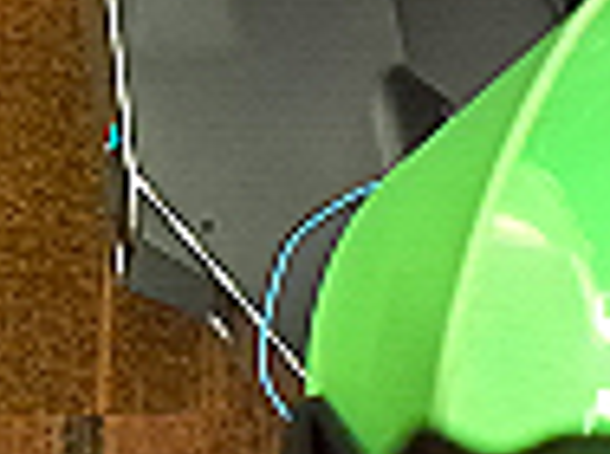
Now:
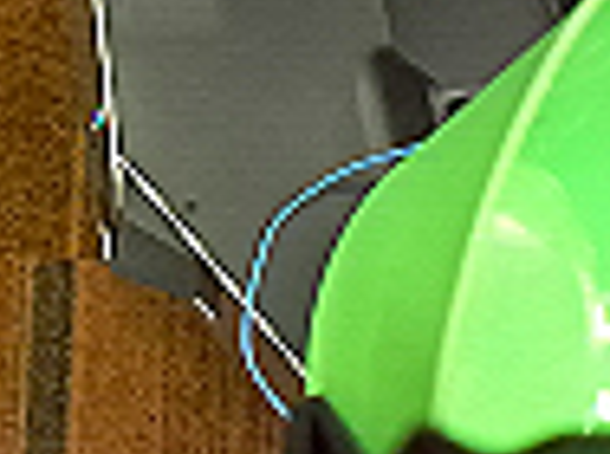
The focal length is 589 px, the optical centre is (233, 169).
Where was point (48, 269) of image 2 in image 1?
[75, 426]
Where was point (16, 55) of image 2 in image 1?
[41, 207]
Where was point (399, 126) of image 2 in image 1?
hidden
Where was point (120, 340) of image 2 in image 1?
out of view
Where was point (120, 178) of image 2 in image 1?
moved
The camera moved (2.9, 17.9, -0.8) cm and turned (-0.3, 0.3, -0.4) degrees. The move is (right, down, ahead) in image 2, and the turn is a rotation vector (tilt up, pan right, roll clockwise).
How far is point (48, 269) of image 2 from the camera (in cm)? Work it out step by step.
Same point in image 1: (75, 426)
Lens distortion: small
Without the rotation = (75, 426) rotated by (0.3, -0.3, 0.4) degrees = (70, 422)
Disparity in y = 422 - 269 = 153 px
Pixels from centre = 422 - 169 = 253 px
Depth = (focal length * move down - pixels from centre * move ahead) / disparity = (589 * 17.9 - 253 * (-0.8)) / 153 = (10543.1 - (-202.4)) / 153 = 10745.5 / 153 = 70.2 cm
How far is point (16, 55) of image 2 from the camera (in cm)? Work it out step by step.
Same point in image 1: (41, 207)
Lens distortion: small
Without the rotation = (41, 207) rotated by (0.3, -0.3, 0.4) degrees = (37, 203)
Disparity in y = 203 - 55 = 148 px
Pixels from centre = 203 - 169 = 34 px
Depth = (focal length * move down - pixels from centre * move ahead) / disparity = (589 * 17.9 - 34 * (-0.8)) / 148 = (10543.1 - (-27.2)) / 148 = 10570.3 / 148 = 71.4 cm
